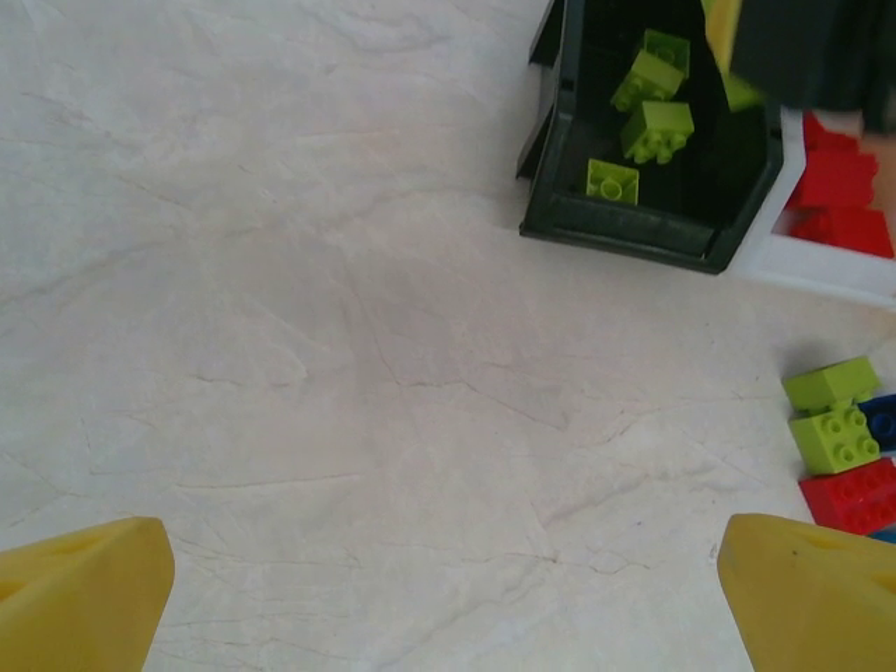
(1) If this image were rotated a full 360 degrees, on which side of the green lego at (658,129) would the red lego at (854,500) be, right or left?
Solution: right
(2) If a loop walks image rows from top to bottom, which of the green lego at (658,129) or the red lego at (854,500) does it hit first?
Solution: the green lego
(3) If the arm swaps the places of the red lego at (854,500) and the green lego at (658,129), which way does the red lego at (854,500) travel in the image, left or right?
Solution: left
